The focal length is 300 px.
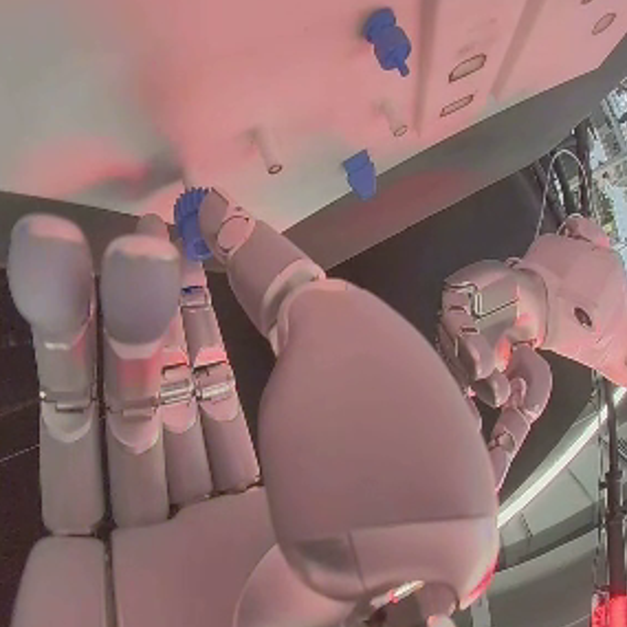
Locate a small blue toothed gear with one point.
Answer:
(192,214)

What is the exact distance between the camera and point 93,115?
7.5 centimetres

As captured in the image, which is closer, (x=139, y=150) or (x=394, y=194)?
(x=139, y=150)

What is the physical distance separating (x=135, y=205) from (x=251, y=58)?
9.2cm

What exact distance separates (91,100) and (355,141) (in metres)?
0.160

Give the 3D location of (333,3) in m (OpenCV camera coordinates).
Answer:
(0.010, -0.087, 0.083)

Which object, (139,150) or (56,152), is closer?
(56,152)

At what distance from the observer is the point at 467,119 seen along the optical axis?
212mm

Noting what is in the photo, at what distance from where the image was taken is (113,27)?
0.054 m

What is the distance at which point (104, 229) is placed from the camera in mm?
141

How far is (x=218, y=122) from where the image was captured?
0.377 feet

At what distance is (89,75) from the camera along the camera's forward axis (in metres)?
0.062

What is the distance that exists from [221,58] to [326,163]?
0.408 ft

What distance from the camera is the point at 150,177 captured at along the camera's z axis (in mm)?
124

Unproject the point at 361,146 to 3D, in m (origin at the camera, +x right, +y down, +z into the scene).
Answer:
(0.037, -0.095, 0.199)

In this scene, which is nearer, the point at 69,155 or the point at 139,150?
the point at 69,155

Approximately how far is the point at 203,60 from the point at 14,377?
63.8 centimetres

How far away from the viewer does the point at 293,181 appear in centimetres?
20.6
